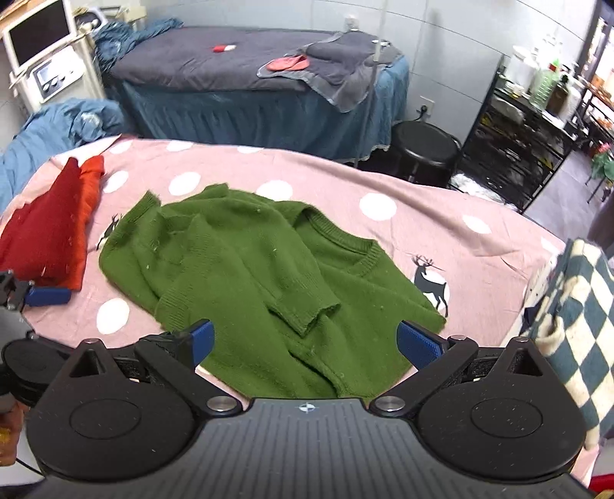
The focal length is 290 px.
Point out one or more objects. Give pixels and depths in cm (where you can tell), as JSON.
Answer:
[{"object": "black stool", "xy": [426, 141], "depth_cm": 103.7}, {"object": "dark bed", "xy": [250, 73], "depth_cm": 81.1}, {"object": "checked blanket", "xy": [576, 314]}]

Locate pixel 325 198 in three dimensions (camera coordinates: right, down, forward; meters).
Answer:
(0.028, -0.105, 0.525)

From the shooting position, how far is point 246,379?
344 mm

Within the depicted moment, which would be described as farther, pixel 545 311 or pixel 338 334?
pixel 338 334

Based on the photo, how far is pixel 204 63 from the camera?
93.5 cm

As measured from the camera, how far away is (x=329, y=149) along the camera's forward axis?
973mm

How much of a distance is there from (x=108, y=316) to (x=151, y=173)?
33.7cm

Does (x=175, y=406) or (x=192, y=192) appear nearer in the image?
(x=175, y=406)

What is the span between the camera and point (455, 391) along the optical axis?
0.186 feet

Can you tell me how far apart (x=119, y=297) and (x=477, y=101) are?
1.517 meters

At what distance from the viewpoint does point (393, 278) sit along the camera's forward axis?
1.336 ft

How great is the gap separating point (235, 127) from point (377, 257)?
0.902 m

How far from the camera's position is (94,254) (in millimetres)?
447

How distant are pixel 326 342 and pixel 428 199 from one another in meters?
0.329

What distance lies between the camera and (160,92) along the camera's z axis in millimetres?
1060

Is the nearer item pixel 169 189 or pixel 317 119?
pixel 169 189

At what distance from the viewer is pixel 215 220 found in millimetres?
448

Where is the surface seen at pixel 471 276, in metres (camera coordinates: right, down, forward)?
(0.258, 0.034, 0.408)
